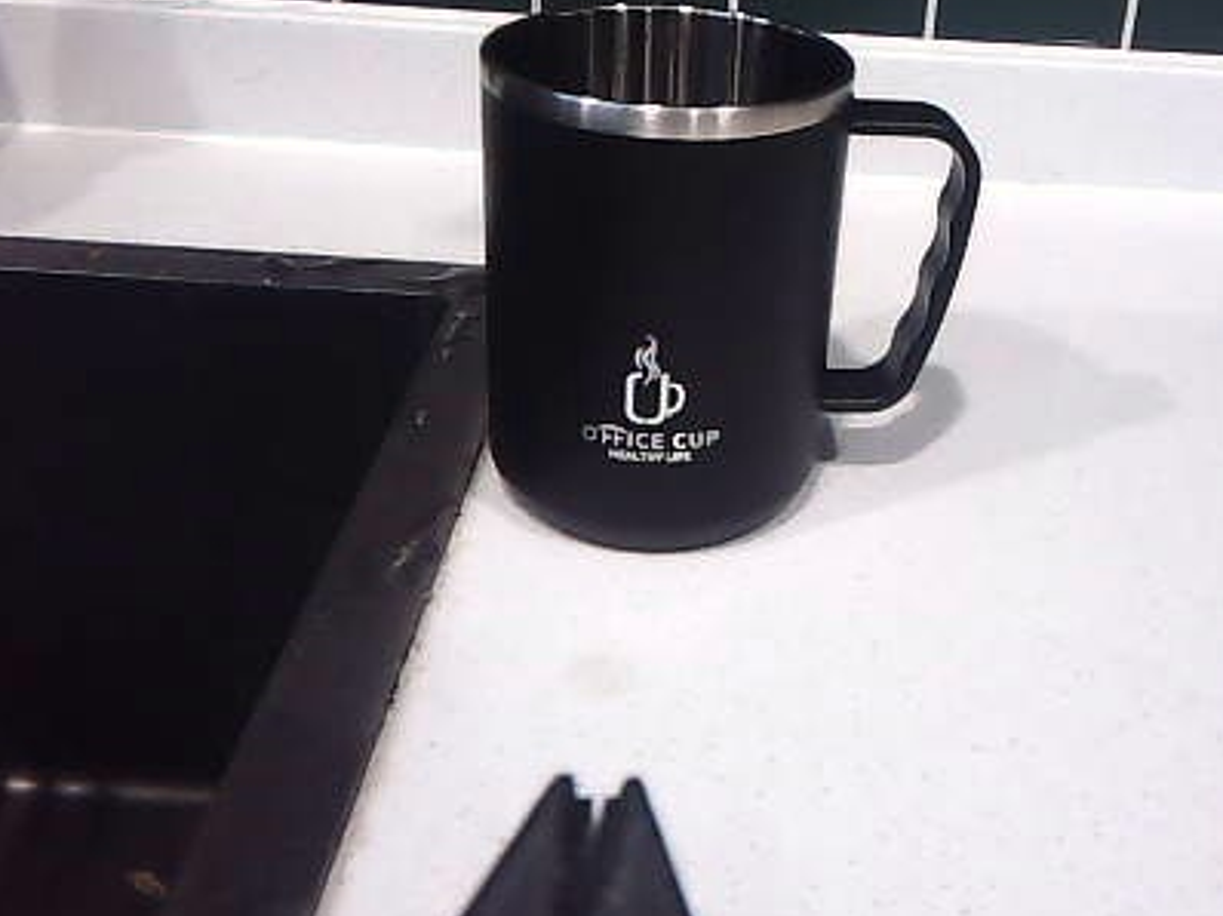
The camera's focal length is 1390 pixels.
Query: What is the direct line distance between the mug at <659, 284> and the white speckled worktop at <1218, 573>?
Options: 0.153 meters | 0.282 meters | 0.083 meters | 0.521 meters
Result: 0.153 meters
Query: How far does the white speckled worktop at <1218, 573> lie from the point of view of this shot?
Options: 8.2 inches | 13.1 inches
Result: 13.1 inches
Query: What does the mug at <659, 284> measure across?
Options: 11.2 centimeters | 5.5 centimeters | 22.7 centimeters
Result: 11.2 centimeters
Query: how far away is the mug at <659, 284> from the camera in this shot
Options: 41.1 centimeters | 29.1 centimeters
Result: 29.1 centimeters
